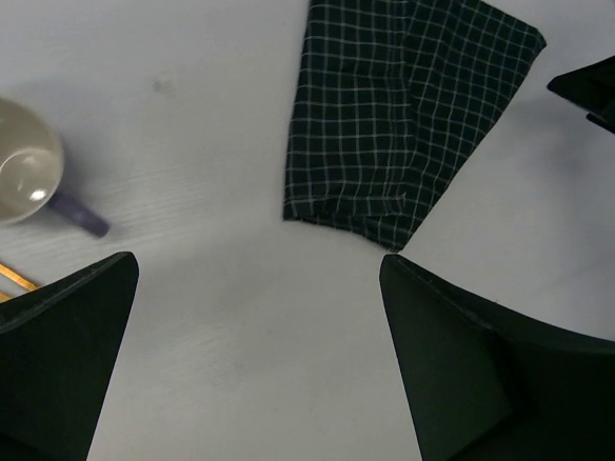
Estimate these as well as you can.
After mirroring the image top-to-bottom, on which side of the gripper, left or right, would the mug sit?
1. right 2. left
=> 2. left
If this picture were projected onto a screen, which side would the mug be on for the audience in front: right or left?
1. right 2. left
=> 2. left
